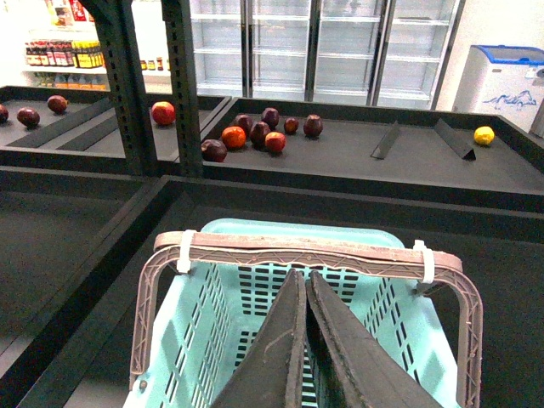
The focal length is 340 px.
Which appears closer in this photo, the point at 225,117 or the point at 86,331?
the point at 86,331

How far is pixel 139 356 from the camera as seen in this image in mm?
291

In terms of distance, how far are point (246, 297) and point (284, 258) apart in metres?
0.305

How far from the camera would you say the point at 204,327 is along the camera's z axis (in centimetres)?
44.6

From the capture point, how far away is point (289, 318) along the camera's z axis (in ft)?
0.254

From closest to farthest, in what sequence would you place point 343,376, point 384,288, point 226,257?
1. point 343,376
2. point 226,257
3. point 384,288

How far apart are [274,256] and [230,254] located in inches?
1.50

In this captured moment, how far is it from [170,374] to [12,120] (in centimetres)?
169.5

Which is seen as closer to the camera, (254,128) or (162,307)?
(162,307)

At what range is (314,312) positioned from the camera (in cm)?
8.2

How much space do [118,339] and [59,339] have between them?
86mm

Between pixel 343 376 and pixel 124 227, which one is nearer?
pixel 343 376

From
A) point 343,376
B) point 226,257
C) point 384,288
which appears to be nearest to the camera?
point 343,376

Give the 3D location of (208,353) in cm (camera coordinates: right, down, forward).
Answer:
(-8.5, 19.5, 45.6)

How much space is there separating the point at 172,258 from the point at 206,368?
0.221 meters

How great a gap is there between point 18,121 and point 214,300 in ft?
5.075

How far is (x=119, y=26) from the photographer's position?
29.04 inches

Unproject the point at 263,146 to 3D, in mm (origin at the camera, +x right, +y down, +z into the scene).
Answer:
(-33, -243, 1340)

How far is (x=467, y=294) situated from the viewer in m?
0.279

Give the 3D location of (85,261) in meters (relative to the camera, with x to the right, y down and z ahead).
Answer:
(-0.344, 0.098, 0.623)

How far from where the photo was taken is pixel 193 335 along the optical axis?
40.9 cm

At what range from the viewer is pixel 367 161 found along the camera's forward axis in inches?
48.20

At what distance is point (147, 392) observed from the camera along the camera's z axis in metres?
0.293
